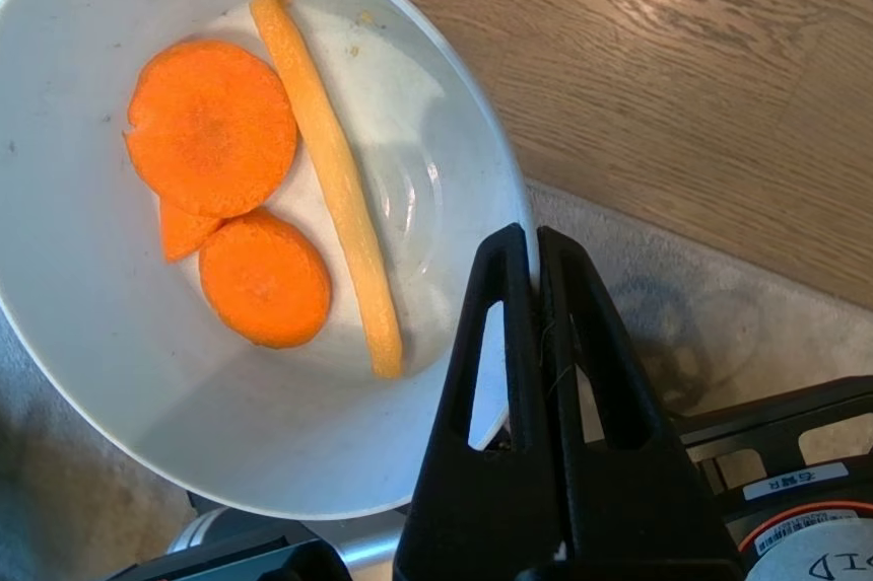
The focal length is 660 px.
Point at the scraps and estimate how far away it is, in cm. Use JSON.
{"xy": [216, 131], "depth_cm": 15.5}
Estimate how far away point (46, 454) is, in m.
1.012
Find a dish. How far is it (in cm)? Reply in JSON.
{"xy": [80, 329], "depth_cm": 15.1}
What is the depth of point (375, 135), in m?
0.156
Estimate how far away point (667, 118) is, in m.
0.731
